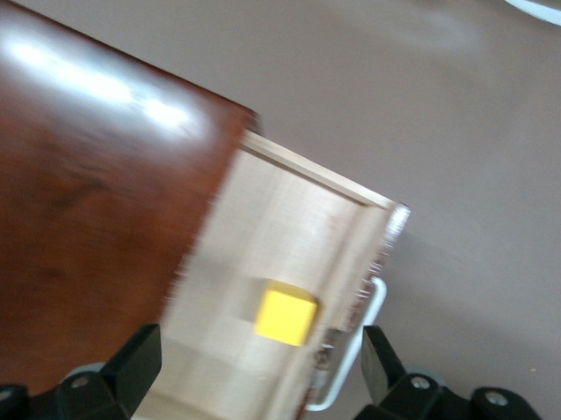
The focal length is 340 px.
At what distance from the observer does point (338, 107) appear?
50.9 cm

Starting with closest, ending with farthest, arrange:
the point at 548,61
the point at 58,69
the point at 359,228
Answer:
the point at 58,69, the point at 359,228, the point at 548,61

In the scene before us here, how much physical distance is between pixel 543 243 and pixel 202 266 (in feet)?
1.645

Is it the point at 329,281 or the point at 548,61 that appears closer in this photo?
the point at 329,281

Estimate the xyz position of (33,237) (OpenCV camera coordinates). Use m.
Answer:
(-0.220, 0.025, 0.303)

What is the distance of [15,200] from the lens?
302 mm

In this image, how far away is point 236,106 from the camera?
0.984 ft

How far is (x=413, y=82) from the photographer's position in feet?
1.666

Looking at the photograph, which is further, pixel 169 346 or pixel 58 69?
pixel 169 346

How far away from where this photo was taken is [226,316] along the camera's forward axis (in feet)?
1.288

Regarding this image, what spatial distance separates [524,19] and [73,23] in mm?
669

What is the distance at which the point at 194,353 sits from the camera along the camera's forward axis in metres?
0.391

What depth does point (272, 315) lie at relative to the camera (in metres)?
0.347

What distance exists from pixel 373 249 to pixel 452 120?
0.292 m

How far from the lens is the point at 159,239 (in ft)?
0.993

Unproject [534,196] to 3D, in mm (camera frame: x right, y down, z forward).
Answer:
(384, -21, 509)

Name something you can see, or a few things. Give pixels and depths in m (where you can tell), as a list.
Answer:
- handle (345, 363)
- block (284, 316): 0.348 m

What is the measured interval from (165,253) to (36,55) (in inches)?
8.15
